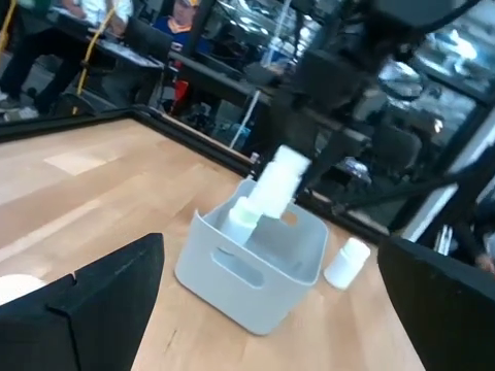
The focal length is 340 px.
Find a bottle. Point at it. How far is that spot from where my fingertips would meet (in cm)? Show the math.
Where the fingertips would meet: at (264, 247), depth ≈ 11.0 cm
Bottle: at (340, 272), depth ≈ 50.3 cm
Ahead = object depth − fingertip depth = 50.3 − 11.0 = 39.3 cm
Right of the fingertips ≈ 15.3 cm
Down from the fingertips ≈ 10.7 cm
Total distance = √(ahead² + right² + down²) = √(39.3² + 15.3² + 10.7²) = 43.5 cm
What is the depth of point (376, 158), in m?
0.32
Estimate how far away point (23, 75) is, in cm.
243.6
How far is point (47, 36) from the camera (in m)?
2.30
